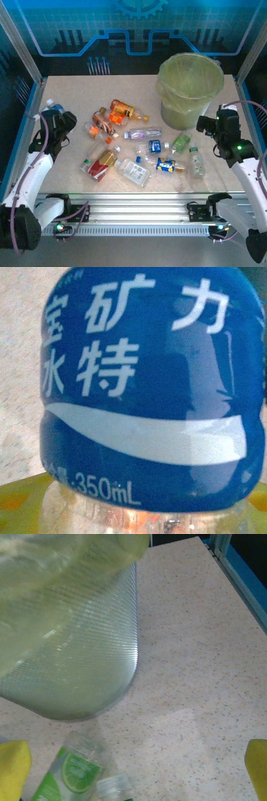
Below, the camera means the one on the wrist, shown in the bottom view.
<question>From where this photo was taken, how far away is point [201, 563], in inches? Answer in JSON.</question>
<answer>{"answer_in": 19.3}</answer>
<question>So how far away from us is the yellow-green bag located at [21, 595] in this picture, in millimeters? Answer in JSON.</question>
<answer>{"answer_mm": 115}</answer>
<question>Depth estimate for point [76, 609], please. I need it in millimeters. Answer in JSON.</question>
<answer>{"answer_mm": 150}</answer>
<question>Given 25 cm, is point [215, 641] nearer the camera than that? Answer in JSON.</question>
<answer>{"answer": false}</answer>
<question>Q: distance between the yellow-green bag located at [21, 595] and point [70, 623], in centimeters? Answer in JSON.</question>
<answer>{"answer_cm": 4.3}</answer>
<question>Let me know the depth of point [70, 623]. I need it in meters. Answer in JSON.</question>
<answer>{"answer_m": 0.156}</answer>
